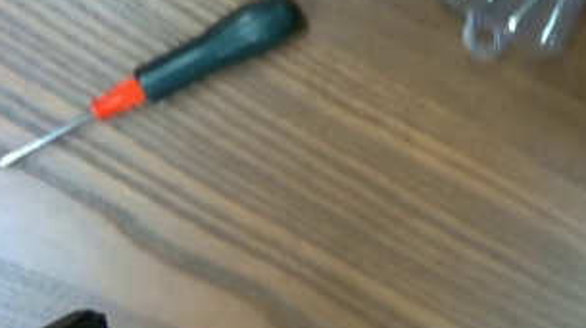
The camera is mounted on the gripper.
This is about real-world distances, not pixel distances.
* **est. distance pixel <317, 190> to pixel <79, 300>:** 11.9cm
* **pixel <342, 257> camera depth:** 31.0cm
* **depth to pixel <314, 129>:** 30.0cm
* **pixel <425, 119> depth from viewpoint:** 29.9cm
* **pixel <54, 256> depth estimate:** 30.9cm
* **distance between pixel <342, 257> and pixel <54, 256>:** 13.1cm
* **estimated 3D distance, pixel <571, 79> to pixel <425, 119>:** 7.9cm
